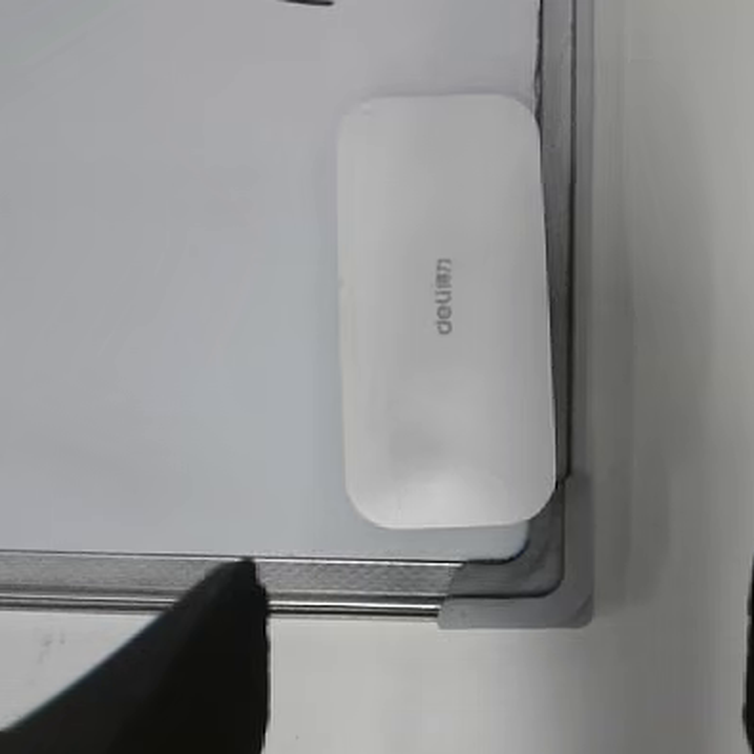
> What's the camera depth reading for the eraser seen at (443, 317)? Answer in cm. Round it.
30
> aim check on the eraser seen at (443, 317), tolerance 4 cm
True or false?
True.
